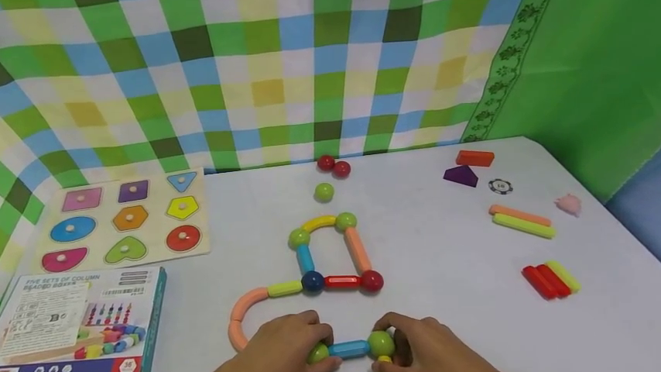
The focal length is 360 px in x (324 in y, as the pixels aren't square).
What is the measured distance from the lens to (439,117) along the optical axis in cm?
72.9

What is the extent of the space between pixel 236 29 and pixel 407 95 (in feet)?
1.04

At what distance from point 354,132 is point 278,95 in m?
0.18

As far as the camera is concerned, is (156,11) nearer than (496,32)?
Yes

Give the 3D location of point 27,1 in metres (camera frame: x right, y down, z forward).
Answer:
(-0.382, -0.259, 0.406)

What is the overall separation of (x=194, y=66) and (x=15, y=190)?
401 mm

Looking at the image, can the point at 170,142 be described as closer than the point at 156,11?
No

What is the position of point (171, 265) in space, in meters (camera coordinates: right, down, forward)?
(-0.259, 0.144, 0.565)

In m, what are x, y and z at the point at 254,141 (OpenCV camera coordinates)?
(-0.147, -0.096, 0.687)

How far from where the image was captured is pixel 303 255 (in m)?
0.57

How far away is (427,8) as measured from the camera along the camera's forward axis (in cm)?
53.9

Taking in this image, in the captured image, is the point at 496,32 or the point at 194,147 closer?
the point at 496,32

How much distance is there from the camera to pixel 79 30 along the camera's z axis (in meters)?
0.44

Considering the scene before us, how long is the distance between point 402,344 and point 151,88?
1.808 feet

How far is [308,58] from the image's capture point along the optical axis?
564 millimetres

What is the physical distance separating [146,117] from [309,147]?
0.31 metres

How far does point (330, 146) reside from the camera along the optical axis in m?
0.73

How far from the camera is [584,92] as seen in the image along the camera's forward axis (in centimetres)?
68.4

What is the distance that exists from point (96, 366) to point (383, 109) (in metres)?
0.61

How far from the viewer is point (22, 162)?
0.57 metres

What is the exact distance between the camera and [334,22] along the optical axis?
1.709ft
